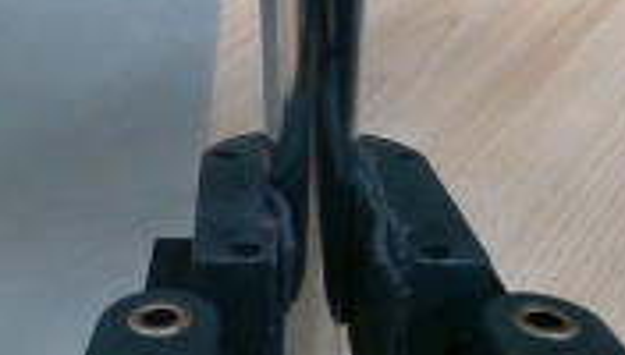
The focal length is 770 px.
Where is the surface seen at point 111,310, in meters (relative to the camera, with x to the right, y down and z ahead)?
(-0.019, 0.013, 0.072)

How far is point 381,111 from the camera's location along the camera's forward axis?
0.796ft

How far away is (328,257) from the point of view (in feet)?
0.305

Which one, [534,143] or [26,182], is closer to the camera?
[26,182]

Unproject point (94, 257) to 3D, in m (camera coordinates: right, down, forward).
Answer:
(-0.055, 0.020, 0.191)

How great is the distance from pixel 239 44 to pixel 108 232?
0.324ft

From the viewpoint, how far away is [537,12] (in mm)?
291

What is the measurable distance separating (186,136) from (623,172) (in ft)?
0.408

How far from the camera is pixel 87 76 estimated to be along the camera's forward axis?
0.829 feet

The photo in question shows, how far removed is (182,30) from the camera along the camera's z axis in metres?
0.276

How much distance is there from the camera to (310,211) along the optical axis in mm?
91

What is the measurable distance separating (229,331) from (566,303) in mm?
33

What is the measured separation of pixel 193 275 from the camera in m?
0.079

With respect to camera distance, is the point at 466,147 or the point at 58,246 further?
the point at 466,147

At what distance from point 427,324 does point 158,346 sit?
2.8cm

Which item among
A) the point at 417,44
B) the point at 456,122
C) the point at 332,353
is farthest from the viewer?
the point at 417,44

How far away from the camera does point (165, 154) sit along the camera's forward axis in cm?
22.2
